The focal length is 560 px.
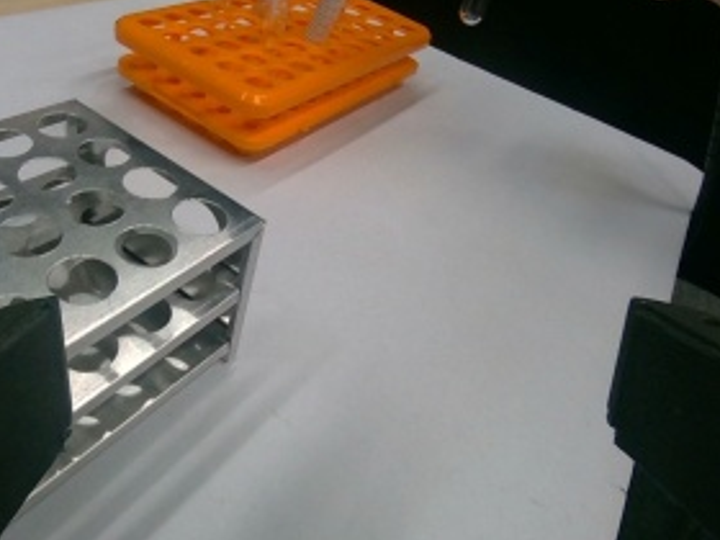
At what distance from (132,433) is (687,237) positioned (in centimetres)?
41.5

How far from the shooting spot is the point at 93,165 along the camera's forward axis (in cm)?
18.3

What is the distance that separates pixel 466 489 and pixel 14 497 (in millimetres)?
190

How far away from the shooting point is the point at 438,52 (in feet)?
1.92

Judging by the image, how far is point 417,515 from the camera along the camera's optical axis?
0.21 meters

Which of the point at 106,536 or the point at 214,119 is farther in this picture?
the point at 214,119

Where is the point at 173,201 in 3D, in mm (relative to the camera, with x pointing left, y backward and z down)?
(62, -181, -23)

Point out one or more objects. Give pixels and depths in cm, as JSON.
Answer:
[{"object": "orange rack", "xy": [271, 52], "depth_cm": 36.7}, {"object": "steel rack", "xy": [1, 266], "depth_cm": 14.0}]

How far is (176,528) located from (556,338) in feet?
0.72

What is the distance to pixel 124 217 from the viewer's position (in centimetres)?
16.9

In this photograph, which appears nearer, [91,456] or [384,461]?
[91,456]

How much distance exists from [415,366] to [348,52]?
0.792ft

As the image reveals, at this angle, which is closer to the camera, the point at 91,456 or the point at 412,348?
the point at 91,456

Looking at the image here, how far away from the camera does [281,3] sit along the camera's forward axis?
38.7 cm

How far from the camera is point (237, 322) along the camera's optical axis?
21.9 centimetres

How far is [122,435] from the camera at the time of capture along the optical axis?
185mm

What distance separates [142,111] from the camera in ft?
1.16

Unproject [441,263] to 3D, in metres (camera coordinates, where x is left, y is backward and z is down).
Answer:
(-0.045, -0.329, -0.004)
